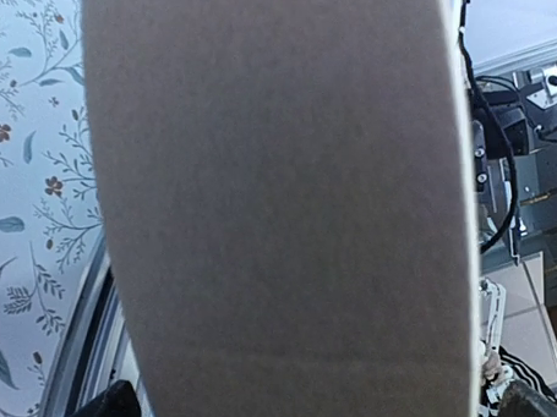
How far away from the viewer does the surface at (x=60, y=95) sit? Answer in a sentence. The surface at (x=60, y=95) has a depth from the camera of 34.1cm.
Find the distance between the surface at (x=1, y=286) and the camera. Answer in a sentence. From where the picture was taken, the surface at (x=1, y=286) is about 24.3cm away.
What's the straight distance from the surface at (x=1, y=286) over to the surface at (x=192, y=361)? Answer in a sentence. The direct distance between the surface at (x=1, y=286) and the surface at (x=192, y=361) works out to 25.2cm.
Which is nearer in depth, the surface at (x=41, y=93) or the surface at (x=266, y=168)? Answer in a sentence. Of the surface at (x=41, y=93) and the surface at (x=266, y=168), the one in front from the camera's view is the surface at (x=266, y=168).
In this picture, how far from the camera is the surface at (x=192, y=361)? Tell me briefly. The surface at (x=192, y=361) lies at roughly 6.6cm from the camera.
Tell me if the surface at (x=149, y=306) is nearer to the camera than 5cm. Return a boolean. false
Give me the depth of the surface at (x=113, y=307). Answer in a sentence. From the viewpoint of this photo, the surface at (x=113, y=307) is 33.1cm away.
